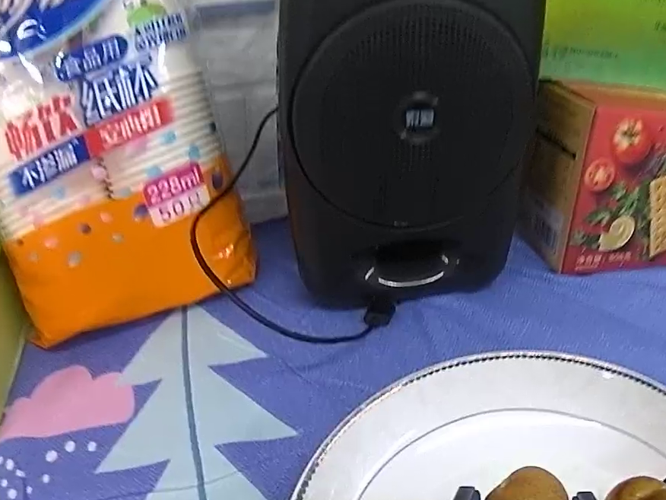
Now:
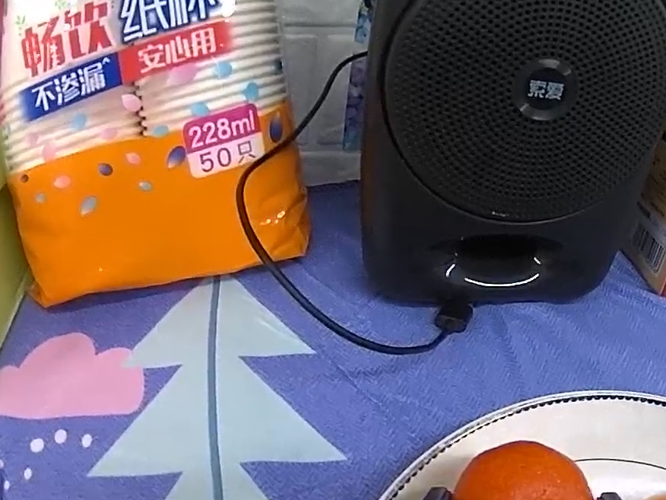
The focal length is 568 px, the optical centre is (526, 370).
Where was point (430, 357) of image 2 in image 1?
[361, 347]
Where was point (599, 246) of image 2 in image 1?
[491, 239]
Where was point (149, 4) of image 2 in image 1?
[103, 92]
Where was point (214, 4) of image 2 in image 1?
[154, 85]
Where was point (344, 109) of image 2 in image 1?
[275, 153]
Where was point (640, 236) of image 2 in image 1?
[538, 225]
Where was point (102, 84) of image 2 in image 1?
[74, 160]
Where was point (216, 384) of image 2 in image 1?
[191, 389]
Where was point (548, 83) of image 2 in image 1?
[420, 112]
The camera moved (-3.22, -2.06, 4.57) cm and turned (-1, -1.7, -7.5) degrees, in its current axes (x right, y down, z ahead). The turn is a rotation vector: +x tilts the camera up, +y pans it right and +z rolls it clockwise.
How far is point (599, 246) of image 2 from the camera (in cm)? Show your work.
In image 1: (491, 239)
Lens distortion: small
Without the rotation = (491, 239) rotated by (1, 1.7, 7.5) degrees = (526, 226)
Parallax in x = 526 - 599 = -73 px
Pixels from centre = 526 - 526 = 0 px
Depth = (focal length * move right - pixels from centre * move ahead) / parallax = (568 * (-3.22) - 0 * 4.57) / (-73) = (-1828.96 - 0) / (-73) = -1828.96 / (-73) = 25.1 cm
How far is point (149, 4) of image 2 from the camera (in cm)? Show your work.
In image 1: (103, 92)
Lens distortion: too large to triangulate
Depth by eye: about 14.4 cm
